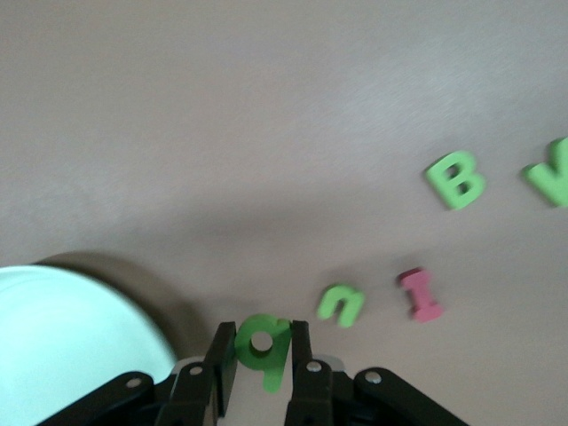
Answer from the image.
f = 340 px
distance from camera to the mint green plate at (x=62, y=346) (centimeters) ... 24.1
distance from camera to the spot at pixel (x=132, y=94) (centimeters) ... 22.0
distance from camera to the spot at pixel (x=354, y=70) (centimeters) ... 20.5
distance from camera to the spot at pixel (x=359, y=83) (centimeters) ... 20.6
